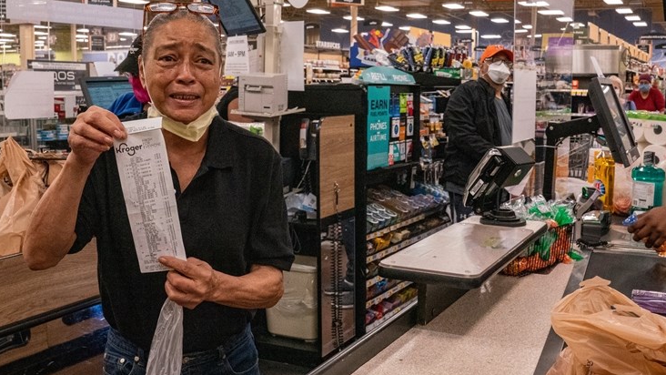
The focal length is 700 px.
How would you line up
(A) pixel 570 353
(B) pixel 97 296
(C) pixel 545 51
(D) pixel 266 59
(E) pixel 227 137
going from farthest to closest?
1. (C) pixel 545 51
2. (D) pixel 266 59
3. (B) pixel 97 296
4. (E) pixel 227 137
5. (A) pixel 570 353

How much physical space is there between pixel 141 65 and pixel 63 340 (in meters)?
3.24

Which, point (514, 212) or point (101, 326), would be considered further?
point (101, 326)

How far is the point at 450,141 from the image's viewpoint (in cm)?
548

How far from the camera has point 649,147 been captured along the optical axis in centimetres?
332

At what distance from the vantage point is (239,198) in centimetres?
165

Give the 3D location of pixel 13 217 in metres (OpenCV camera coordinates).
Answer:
(-1.28, 0.12, 2.88)

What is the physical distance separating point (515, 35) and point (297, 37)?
175cm

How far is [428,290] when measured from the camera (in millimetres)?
2076

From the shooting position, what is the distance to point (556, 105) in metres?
9.50

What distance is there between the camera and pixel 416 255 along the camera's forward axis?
222cm

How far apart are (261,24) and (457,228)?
5.70 feet

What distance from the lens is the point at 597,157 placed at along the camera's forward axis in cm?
334

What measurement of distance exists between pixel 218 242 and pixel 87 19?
307 inches

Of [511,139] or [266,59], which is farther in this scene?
[511,139]

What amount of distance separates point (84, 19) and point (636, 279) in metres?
7.85

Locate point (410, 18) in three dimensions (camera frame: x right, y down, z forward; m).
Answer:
(3.55, -7.69, 31.59)

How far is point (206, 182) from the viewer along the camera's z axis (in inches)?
63.6

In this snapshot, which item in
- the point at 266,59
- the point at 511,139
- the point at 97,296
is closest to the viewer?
the point at 97,296

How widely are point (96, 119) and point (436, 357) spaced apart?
40.7 inches

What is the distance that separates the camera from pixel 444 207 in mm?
5594

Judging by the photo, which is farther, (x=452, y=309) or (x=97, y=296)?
(x=97, y=296)

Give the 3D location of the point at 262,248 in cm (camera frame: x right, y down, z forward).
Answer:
(-17, 15, 167)
